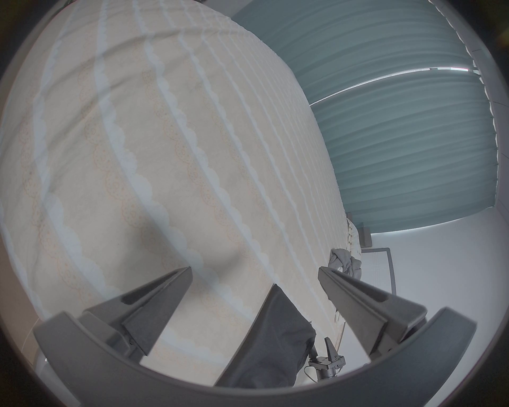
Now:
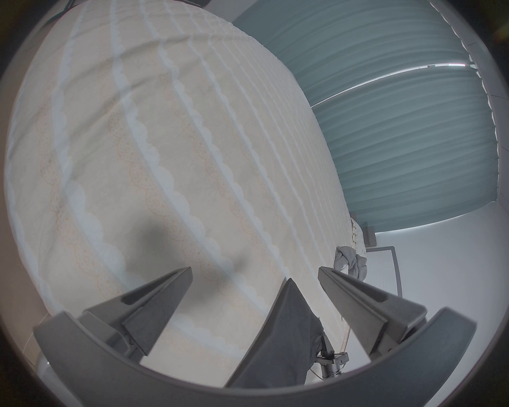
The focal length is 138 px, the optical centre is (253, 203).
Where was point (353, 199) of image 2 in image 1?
[350, 199]
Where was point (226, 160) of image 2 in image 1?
[212, 164]
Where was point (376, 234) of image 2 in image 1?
[372, 234]
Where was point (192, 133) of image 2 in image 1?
[174, 135]
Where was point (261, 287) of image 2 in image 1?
[248, 297]
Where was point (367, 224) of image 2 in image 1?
[363, 224]
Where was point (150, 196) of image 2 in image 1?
[126, 207]
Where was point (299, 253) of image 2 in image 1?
[291, 259]
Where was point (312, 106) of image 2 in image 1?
[310, 104]
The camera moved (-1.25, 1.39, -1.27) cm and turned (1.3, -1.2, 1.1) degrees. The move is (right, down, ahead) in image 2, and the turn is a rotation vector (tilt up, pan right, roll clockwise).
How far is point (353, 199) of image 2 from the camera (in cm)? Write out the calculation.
Same point in image 1: (350, 199)
Lens distortion: too large to triangulate
Depth by eye ≈ 142.5 cm
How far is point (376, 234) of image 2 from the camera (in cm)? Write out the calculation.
Same point in image 1: (372, 234)
Lens distortion: too large to triangulate
Depth by eye ≈ 139.1 cm
